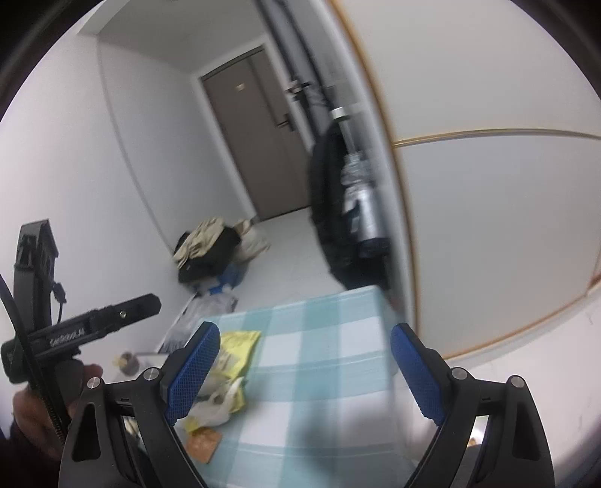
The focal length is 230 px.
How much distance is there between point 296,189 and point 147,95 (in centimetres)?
188.1

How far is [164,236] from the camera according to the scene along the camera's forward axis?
1354 mm

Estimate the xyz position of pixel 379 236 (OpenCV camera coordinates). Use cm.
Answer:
(14.9, -4.9, 45.0)

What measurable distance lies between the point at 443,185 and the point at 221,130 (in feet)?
8.66

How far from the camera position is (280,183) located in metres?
2.51

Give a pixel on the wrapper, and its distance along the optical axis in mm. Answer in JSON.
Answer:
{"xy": [235, 351], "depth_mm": 383}

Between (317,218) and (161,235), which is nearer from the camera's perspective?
(317,218)

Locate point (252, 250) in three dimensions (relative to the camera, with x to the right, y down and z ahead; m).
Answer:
(-0.423, -0.075, 1.791)

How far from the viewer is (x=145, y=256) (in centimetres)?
116.3

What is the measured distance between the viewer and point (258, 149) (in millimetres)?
2333

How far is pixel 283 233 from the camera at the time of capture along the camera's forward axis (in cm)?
211.8

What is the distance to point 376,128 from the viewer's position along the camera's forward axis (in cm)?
26.7

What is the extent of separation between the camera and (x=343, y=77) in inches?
11.09

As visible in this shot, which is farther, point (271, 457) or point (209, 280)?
point (209, 280)

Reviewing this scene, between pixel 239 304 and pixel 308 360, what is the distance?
1092 mm

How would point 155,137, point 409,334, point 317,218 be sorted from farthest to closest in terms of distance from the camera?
point 155,137 → point 317,218 → point 409,334

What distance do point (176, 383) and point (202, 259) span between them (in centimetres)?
133.2

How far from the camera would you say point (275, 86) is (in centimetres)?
192.3

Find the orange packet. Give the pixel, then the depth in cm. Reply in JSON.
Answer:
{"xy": [204, 444], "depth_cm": 24.5}
